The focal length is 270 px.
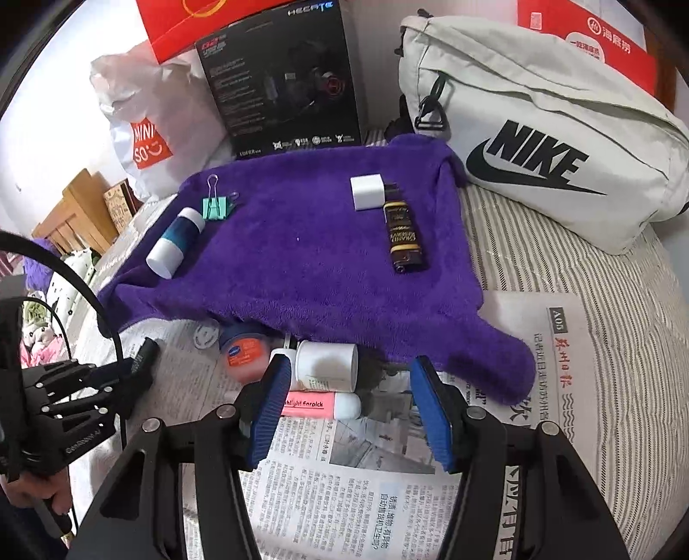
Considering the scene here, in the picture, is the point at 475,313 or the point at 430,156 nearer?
the point at 475,313

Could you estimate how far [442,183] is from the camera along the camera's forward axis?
0.208m

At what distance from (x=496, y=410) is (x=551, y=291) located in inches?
4.36

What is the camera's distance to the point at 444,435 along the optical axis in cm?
7.1

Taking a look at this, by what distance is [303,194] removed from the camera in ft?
0.890

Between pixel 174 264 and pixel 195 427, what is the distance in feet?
0.709

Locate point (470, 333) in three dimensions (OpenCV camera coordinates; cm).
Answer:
(6.1, 2.0, 12.4)

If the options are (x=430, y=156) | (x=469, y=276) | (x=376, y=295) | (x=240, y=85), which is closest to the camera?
(x=469, y=276)

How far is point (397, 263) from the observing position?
0.187m

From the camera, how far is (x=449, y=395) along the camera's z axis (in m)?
0.085

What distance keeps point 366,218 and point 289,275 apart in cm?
8.6

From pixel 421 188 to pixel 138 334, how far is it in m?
0.323

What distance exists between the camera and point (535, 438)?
0.061 meters

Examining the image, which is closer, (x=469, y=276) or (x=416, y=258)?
(x=469, y=276)

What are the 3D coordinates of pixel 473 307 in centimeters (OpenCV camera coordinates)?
(6.4, 0.8, 12.8)

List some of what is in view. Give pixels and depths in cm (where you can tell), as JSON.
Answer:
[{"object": "striped bed", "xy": [581, 267]}, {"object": "pink highlighter", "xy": [321, 405], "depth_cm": 13.9}]

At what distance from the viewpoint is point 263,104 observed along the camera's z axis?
290 mm

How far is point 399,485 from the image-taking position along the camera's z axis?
0.115 meters
